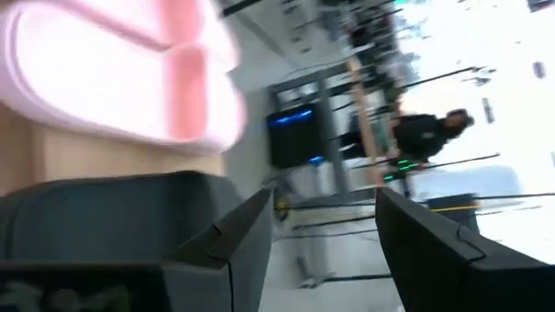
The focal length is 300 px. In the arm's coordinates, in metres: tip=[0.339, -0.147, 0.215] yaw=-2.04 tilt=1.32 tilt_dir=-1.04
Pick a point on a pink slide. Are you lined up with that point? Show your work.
Pink slide: pixel (120, 65)
Where the gripper would land if lowered vertically: (56, 249)
Gap right in the image ≈ -0.016 m, ignoring height (the point only appears right of the landing spot because of the viewpoint)
Gap up in the image ≈ 0.135 m
Image right, in the arm's axes = (cos(yaw), sin(yaw)) = (cos(-2.04), sin(-2.04)) = (-0.452, -0.892)
Image up, in the arm's axes = (-sin(yaw), cos(yaw)) = (0.892, -0.452)
Move = gap right * image right + gap up * image up = -0.016 * (-0.452, -0.892) + 0.135 * (0.892, -0.452) = (0.128, -0.047) m
New position = tip + move = (0.339, -0.147) + (0.128, -0.047) = (0.467, -0.194) m
Length of the move = sqrt(0.128^2 + (-0.047)^2) = 0.136 m
Lined up (within 0.02 m)? 0.136 >= 0.02, so no
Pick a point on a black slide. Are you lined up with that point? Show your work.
Black slide: pixel (109, 222)
Where the gripper would land if lowered vertically: (56, 249)
Gap right in the image ≈ 0.026 m
Gap up in the image ≈ 0.024 m
Image right, in the arm's axes = (cos(yaw), sin(yaw)) = (cos(-2.04), sin(-2.04)) = (-0.452, -0.892)
Image up, in the arm's axes = (-sin(yaw), cos(yaw)) = (0.892, -0.452)
Move = gap right * image right + gap up * image up = 0.026 * (-0.452, -0.892) + 0.024 * (0.892, -0.452) = (0.010, -0.034) m
New position = tip + move = (0.339, -0.147) + (0.010, -0.034) = (0.349, -0.181) m
Length of the move = sqrt(0.010^2 + (-0.034)^2) = 0.035 m
Lined up (within 0.02 m)? 0.035 >= 0.02, so no
